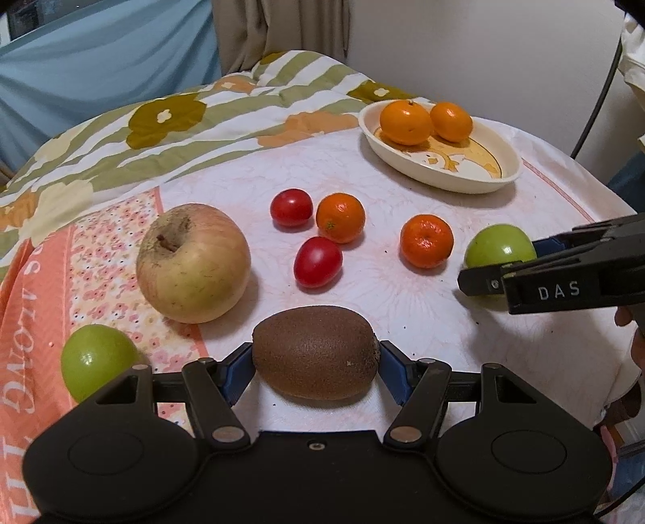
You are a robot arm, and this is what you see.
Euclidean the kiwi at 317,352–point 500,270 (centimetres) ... 10.6
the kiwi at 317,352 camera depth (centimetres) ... 12.9
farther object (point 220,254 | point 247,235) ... point 247,235
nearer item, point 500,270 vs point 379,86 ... point 500,270
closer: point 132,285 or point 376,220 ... point 132,285
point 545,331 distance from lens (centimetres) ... 18.0
